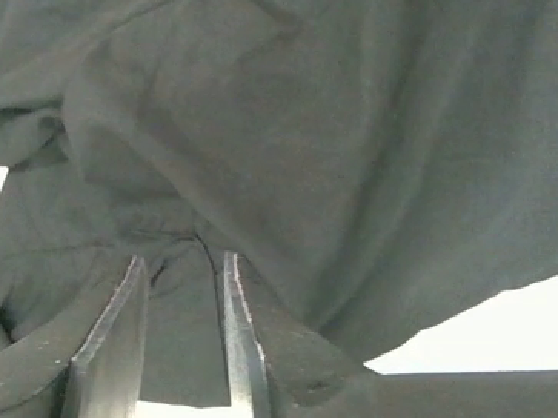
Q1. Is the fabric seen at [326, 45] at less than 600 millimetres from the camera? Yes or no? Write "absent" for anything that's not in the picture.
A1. yes

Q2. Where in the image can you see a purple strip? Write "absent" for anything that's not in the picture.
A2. absent

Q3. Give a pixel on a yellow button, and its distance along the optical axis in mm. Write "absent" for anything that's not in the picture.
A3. absent

